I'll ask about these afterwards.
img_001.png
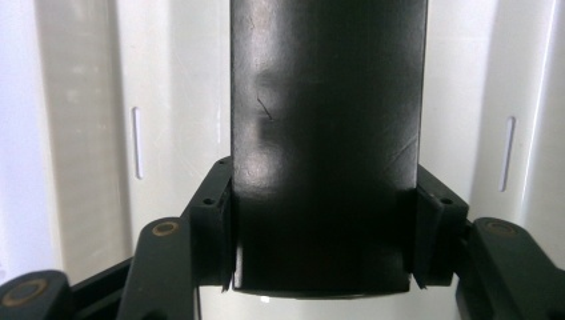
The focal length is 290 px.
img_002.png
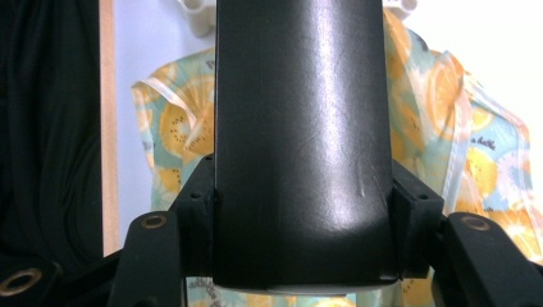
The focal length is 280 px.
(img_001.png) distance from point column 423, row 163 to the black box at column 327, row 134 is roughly 80 mm
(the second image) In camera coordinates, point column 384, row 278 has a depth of 77 mm.
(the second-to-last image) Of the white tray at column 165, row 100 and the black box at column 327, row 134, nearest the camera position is the black box.
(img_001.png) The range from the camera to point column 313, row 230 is 81 mm.
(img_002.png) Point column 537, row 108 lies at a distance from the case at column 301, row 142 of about 305 mm.
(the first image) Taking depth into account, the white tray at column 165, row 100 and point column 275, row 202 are 87 mm apart.
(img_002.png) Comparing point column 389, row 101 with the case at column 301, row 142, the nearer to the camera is the case at column 301, row 142.
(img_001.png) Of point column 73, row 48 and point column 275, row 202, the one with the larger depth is point column 73, row 48.
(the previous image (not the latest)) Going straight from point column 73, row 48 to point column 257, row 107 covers 89 mm.
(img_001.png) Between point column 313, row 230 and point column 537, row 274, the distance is 48 mm.
